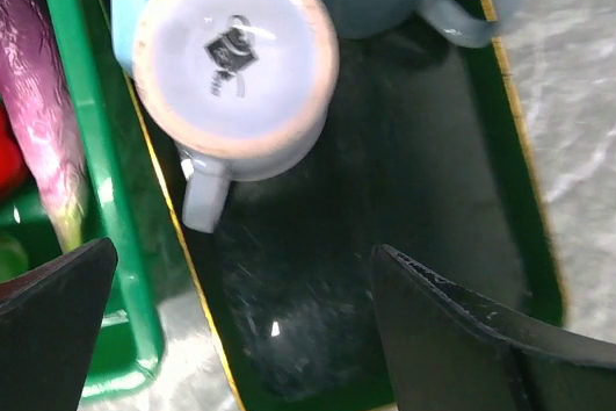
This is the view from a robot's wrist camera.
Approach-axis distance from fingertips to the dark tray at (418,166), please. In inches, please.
3.6
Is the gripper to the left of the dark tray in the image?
Yes
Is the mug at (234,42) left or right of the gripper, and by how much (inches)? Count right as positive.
-0.1
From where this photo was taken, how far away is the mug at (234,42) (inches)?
6.1
